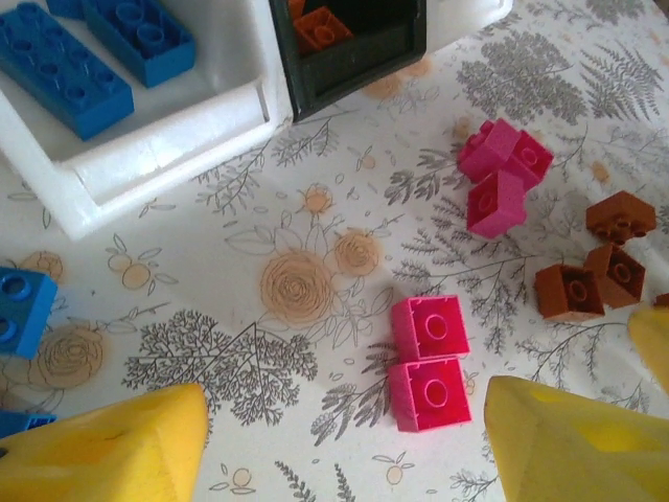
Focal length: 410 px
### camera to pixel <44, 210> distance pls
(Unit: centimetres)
18.7

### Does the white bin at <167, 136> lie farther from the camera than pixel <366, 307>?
No.

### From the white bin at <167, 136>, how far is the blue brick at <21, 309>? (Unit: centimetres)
8.8

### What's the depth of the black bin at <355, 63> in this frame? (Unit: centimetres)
23.7

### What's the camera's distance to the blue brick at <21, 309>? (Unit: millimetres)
153

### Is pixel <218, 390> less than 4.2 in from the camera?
No.

